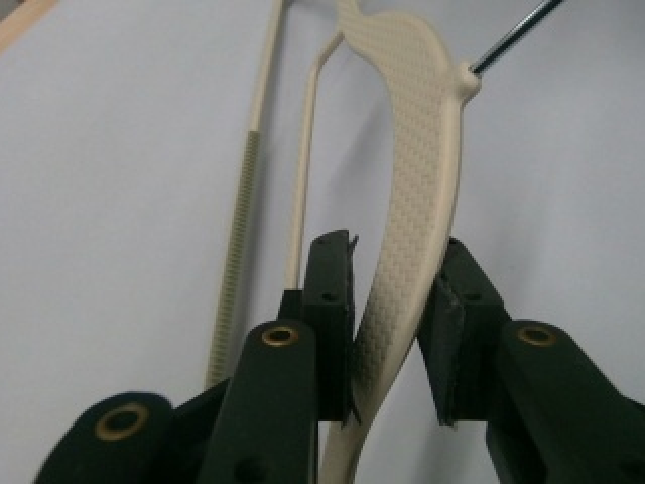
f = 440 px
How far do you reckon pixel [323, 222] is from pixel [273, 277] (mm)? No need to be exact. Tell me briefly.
roughly 32 mm
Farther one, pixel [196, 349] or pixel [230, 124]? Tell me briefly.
It would be pixel [230, 124].
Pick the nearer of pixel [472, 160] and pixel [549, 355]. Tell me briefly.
Pixel [549, 355] is closest.
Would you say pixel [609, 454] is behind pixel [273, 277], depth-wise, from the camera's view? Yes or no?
no
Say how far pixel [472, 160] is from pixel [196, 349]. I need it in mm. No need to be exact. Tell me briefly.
About 139 mm apart.
